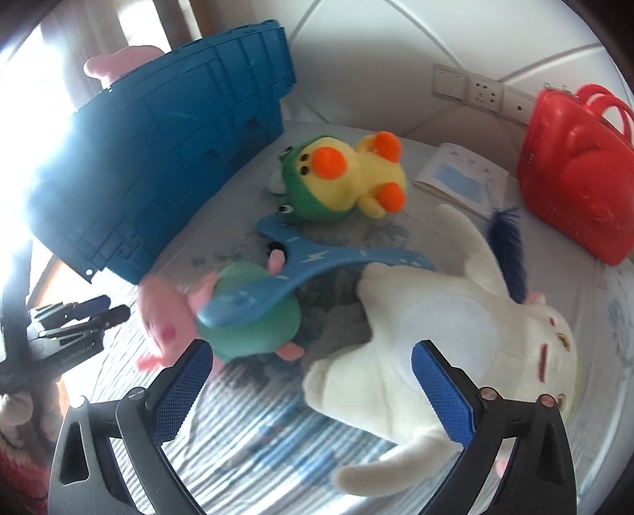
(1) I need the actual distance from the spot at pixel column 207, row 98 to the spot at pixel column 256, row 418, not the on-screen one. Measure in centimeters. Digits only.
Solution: 45.1
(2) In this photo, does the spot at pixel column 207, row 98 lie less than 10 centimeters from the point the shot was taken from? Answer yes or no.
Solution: no
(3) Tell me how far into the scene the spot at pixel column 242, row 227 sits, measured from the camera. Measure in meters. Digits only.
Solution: 0.383
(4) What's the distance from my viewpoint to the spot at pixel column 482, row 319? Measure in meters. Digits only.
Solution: 0.138
